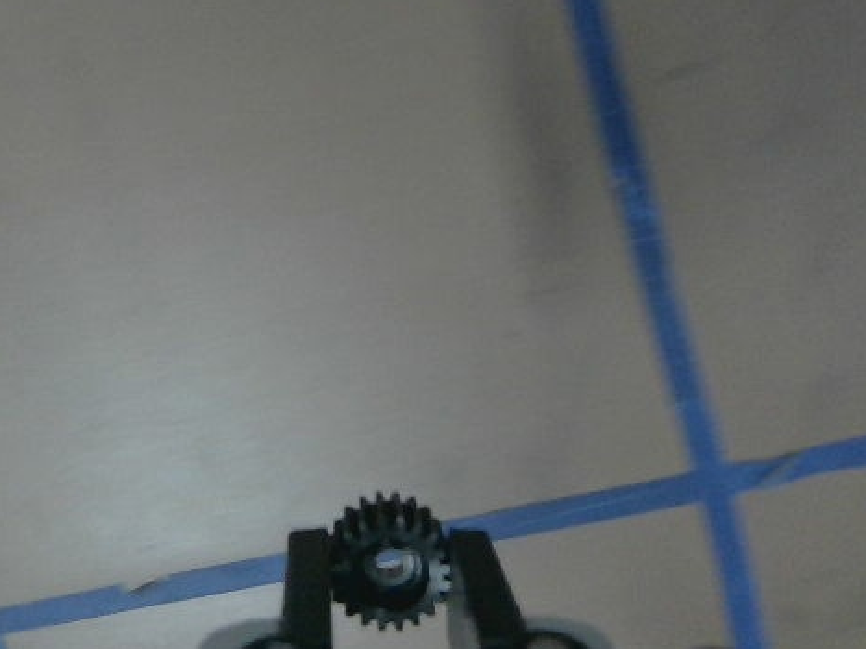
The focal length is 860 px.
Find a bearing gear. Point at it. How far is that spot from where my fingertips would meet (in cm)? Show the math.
Where the fingertips would meet: at (387, 585), depth ≈ 16.0 cm
Bearing gear: at (391, 572), depth ≈ 14.4 cm
Forward = object depth - fingertip depth = 14.4 - 16.0 = -1.6 cm
Right of the fingertips ≈ 0.0 cm
Down from the fingertips ≈ -0.8 cm
Total distance = √(forward² + right² + down²) = √((-1.6)² + 0.0² + (-0.8)²) = 1.8 cm
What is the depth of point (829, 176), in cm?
23.7
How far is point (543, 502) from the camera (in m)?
0.26
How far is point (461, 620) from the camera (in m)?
0.13
